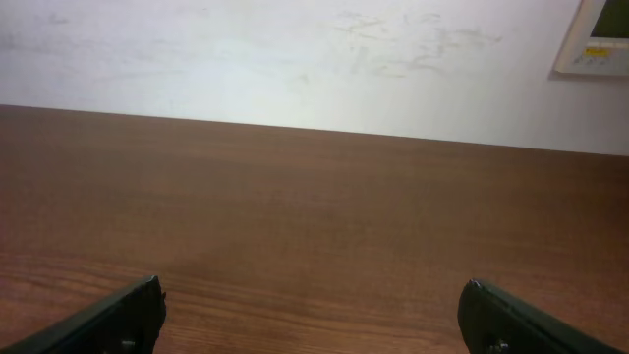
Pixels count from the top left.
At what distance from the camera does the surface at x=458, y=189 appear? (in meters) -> Estimated at 0.475 meters.
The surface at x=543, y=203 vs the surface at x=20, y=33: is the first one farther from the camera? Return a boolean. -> False
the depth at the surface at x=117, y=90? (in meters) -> The surface at x=117, y=90 sits about 0.638 meters away.
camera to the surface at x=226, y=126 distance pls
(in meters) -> That's 0.632 meters.
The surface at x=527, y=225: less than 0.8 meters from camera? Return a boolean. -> True
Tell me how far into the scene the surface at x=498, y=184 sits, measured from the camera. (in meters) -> Roughly 0.492 meters.
